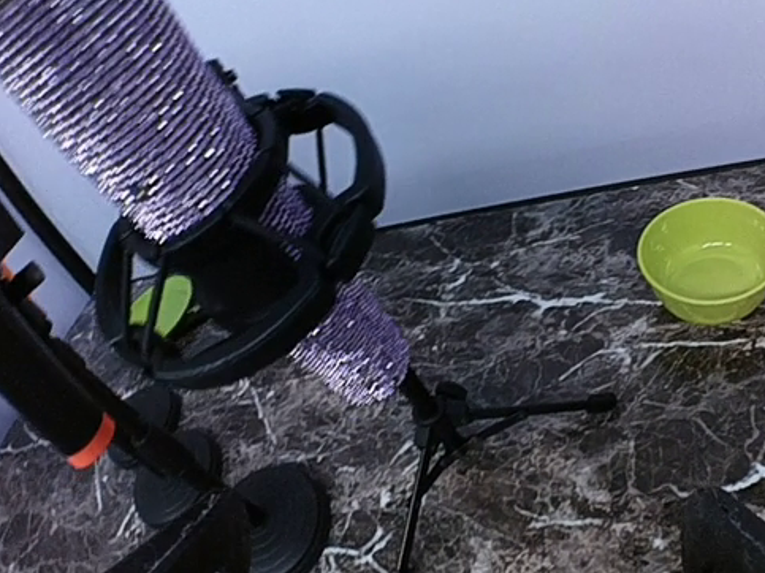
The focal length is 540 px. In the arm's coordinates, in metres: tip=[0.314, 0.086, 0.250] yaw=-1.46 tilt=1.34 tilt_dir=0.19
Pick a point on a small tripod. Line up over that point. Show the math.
Small tripod: at (441, 412)
Going straight down, the gripper lands: below the image
Error right in the image ~ -0.076 m
Error up in the image ~ 0.155 m
Image right, in the arm's axes = (cos(yaw), sin(yaw)) = (cos(-1.46), sin(-1.46)) = (0.111, -0.994)
Image up, in the arm's axes = (-sin(yaw), cos(yaw)) = (0.994, 0.111)
Move = error right * image right + error up * image up = -0.076 * (0.111, -0.994) + 0.155 * (0.994, 0.111) = (0.146, 0.093) m
Target = tip + move = (0.314, 0.086) + (0.146, 0.093) = (0.460, 0.179) m
Distance to move = sqrt(0.146**2 + 0.093**2) = 0.173 m
Lined up already (within 0.02 m)? 0.173 >= 0.02, so no
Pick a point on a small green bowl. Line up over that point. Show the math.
Small green bowl: at (711, 250)
Going straight down, the gripper lands: below the image
Error right in the image ~ 0.139 m
Error up in the image ~ 0.282 m
Image right, in the arm's axes = (cos(yaw), sin(yaw)) = (cos(-1.46), sin(-1.46)) = (0.111, -0.994)
Image up, in the arm's axes = (-sin(yaw), cos(yaw)) = (0.994, 0.111)
Move = error right * image right + error up * image up = 0.139 * (0.111, -0.994) + 0.282 * (0.994, 0.111) = (0.296, -0.107) m
Target = tip + move = (0.314, 0.086) + (0.296, -0.107) = (0.610, -0.021) m
Distance to move = sqrt(0.296**2 + (-0.107)**2) = 0.315 m
Lined up already (within 0.02 m)? 0.315 >= 0.02, so no
